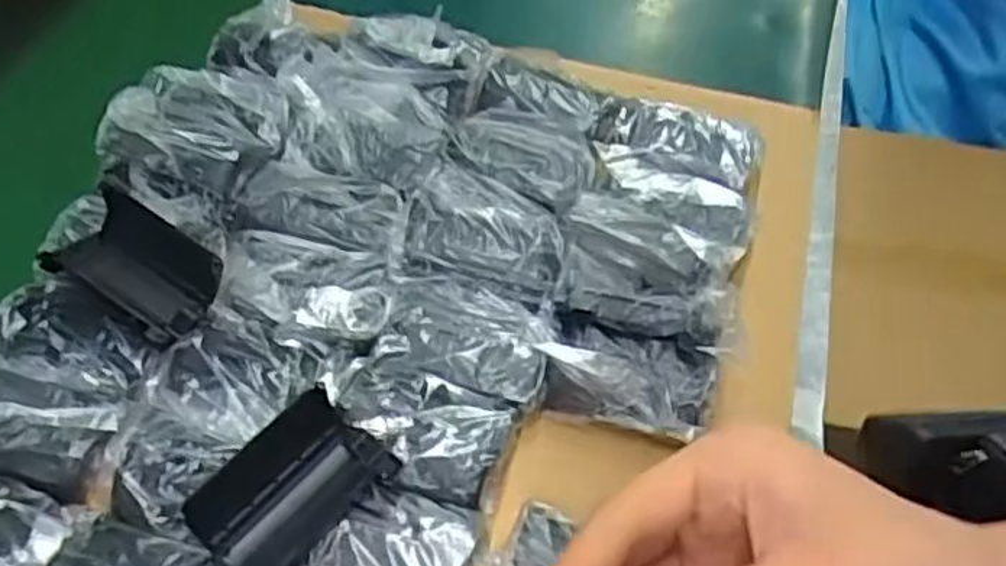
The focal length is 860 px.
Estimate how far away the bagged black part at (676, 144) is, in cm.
43.2
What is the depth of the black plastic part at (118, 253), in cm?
37.6
